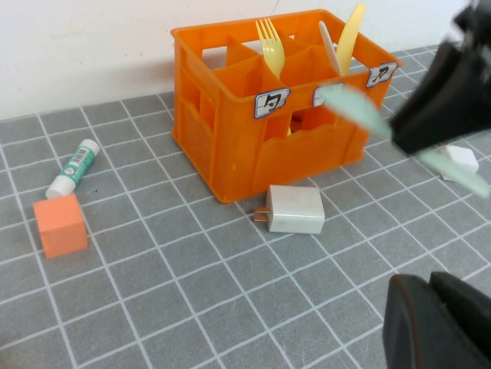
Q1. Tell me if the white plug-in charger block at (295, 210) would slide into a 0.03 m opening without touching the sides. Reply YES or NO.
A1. NO.

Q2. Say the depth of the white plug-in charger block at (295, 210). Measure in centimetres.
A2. That's 46.5 cm.

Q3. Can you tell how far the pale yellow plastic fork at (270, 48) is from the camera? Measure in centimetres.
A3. Roughly 49.2 cm from the viewpoint.

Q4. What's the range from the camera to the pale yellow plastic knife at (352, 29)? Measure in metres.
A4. I'd estimate 0.491 m.

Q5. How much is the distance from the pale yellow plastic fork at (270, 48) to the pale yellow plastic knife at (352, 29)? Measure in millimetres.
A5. 88 mm

